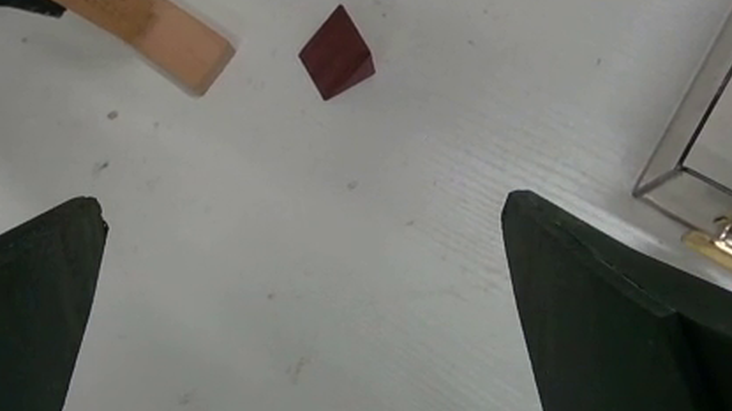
Question: Suppose a light puff of air blows the reddish-brown cube seen at (337, 52) slightly toward the camera's left. Do the reddish-brown cube seen at (337, 52) and the bar end up further apart or closer together?
Answer: Closer together.

Question: Splitting the picture with one vertical line so the bar and the reddish-brown cube seen at (337, 52) land on different sides, which side gets the bar: left or right?
Answer: Left.

